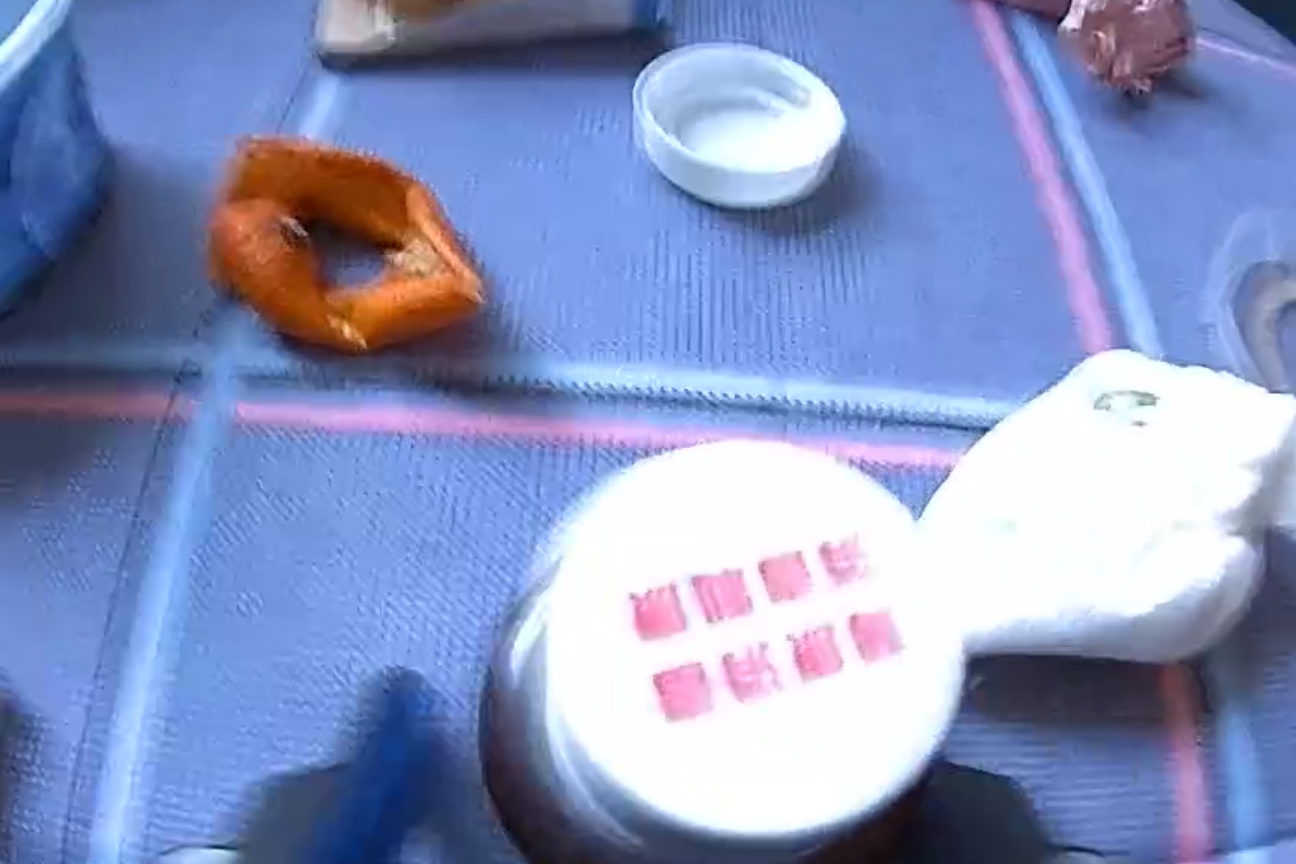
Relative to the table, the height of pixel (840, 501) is 70 millimetres.
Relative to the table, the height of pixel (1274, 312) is 0 millimetres.
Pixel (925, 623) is 69 millimetres above the table.
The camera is 127 millimetres above the table.
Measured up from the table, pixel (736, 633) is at 69 millimetres.
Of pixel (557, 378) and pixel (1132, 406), pixel (1132, 406) is higher.
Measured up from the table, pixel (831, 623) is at 70 millimetres.
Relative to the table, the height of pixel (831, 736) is 69 millimetres.
